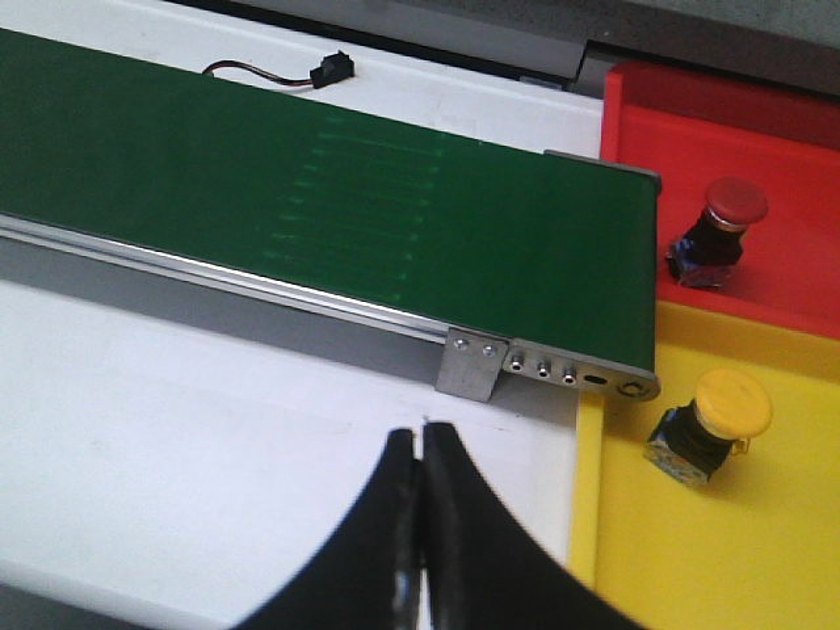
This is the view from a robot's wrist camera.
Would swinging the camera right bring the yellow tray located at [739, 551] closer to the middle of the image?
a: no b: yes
b: yes
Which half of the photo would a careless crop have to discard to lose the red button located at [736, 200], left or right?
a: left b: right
b: right
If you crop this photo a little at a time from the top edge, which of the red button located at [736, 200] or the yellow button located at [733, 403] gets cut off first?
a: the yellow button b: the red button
b: the red button
